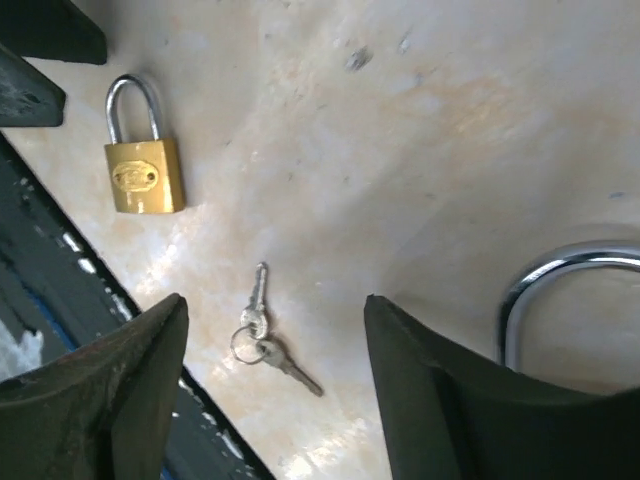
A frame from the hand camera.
Which one's closer to my fingers, the brass padlock or the key @ (277, 359)?
key
